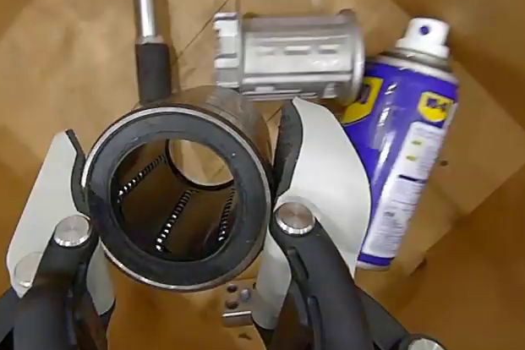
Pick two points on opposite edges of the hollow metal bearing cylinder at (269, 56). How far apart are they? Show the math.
Real size ≈ 6.8 cm
Opposite edges: (215, 56), (363, 56)
Apparent size = 363 - 215 = 148 px
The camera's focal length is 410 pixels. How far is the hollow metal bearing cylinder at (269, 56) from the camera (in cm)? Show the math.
Distance = focal length · real size / apparent size = 410 · 6.8 / 148 = 18.8 cm
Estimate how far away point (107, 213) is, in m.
0.099
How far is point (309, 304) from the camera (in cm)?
7.1
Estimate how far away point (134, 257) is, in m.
0.100
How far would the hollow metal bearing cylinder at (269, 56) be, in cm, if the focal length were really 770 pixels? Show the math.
Distance = focal length · real size / apparent size = 770 · 6.8 / 148 = 35.4 cm
